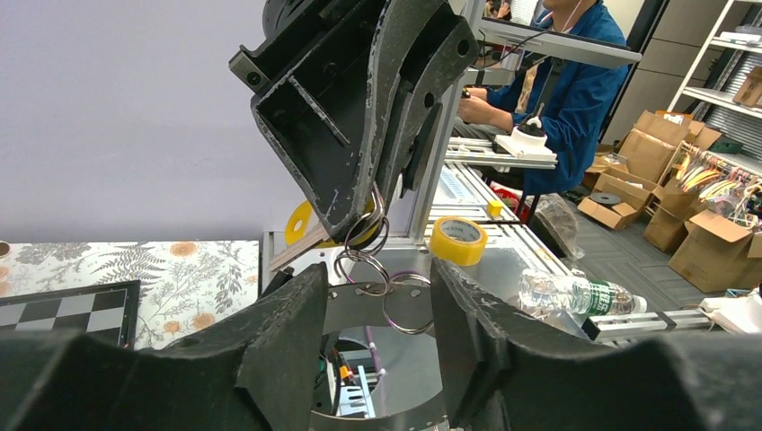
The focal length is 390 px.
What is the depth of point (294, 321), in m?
0.09
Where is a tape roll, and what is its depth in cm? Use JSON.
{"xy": [458, 235], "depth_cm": 76.5}
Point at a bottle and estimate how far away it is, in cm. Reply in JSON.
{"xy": [551, 292], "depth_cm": 64.9}
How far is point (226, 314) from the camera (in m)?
0.55
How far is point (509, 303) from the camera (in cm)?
66.4
